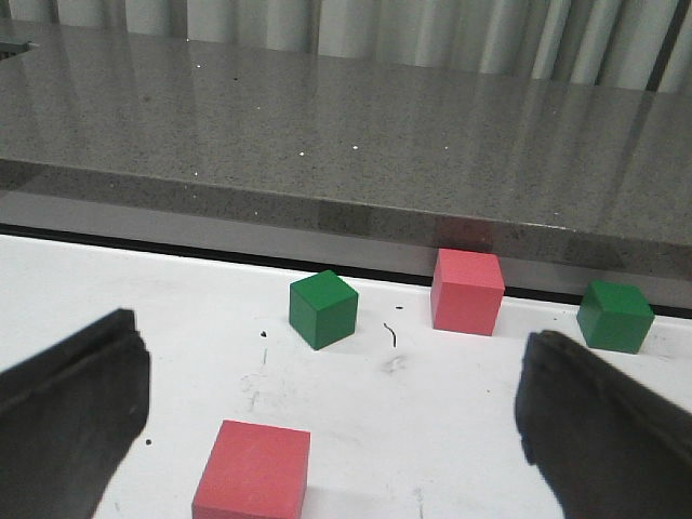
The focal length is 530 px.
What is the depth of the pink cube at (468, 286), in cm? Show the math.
Physical size ≈ 8.1 cm
Endpoints: (462, 331), (473, 252)
Size in the image = √((473 - 462)² + (331 - 252)²) = 80 px
Distance from the camera = focal length × physical size / size in the image = 530 × 8.1 / 80 = 53.7 cm
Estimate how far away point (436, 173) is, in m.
0.639
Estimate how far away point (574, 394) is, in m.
0.085
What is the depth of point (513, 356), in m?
0.516
